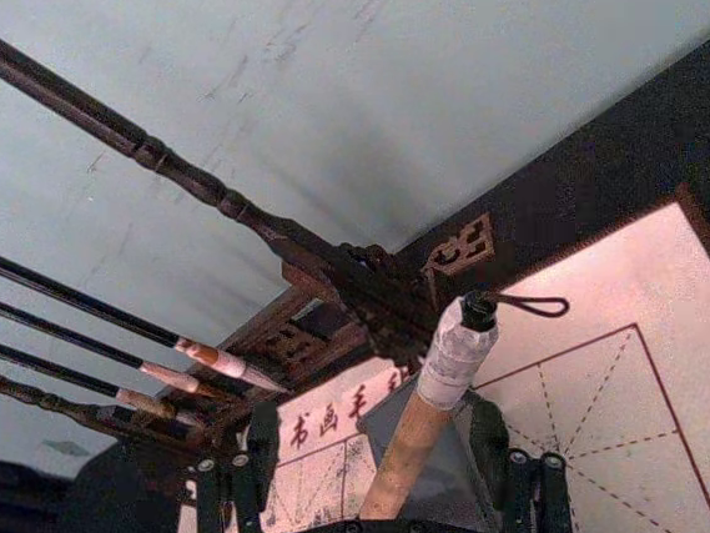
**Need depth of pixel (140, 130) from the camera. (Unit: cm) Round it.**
roughly 20 centimetres

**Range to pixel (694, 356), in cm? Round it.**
roughly 20 centimetres

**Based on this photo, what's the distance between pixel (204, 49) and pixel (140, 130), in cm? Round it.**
roughly 11 centimetres

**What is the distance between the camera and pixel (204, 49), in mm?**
roughly 284 millimetres

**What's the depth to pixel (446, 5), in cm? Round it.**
roughly 26 centimetres

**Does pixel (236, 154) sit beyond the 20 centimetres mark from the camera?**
yes

